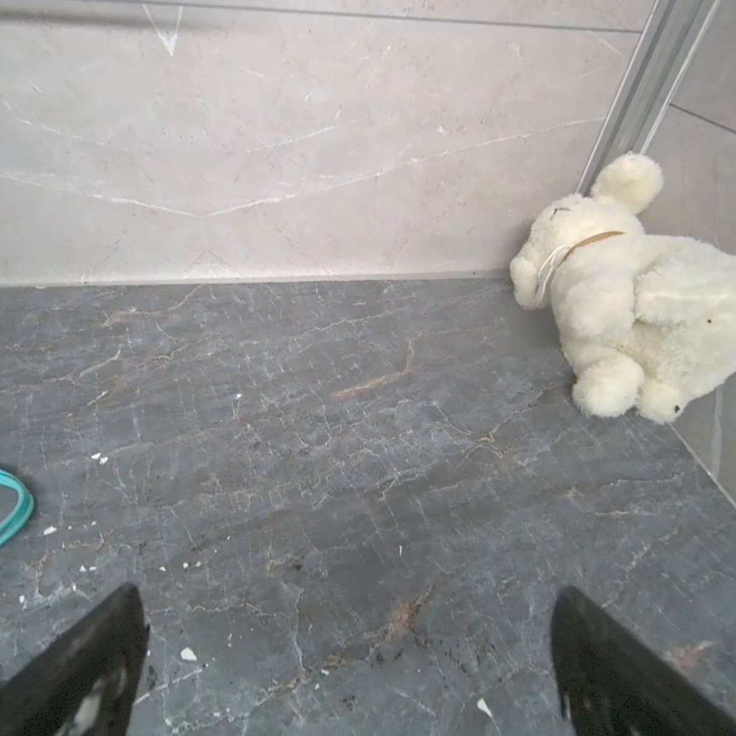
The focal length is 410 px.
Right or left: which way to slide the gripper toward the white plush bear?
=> right
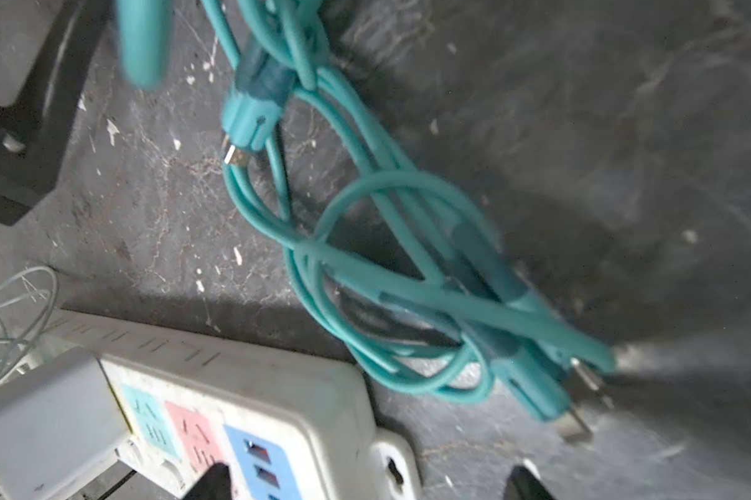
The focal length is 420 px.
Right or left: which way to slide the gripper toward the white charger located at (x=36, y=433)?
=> left
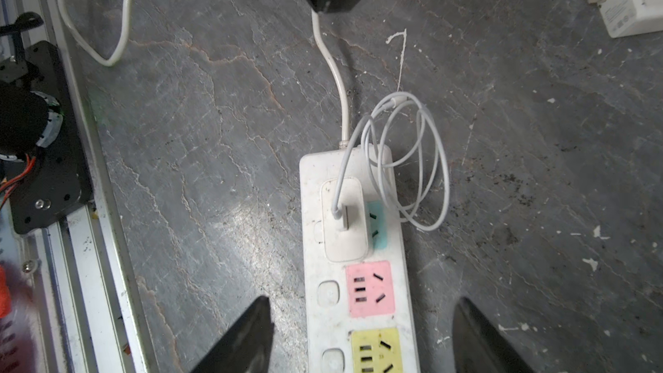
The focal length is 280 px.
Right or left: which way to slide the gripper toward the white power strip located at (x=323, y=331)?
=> left
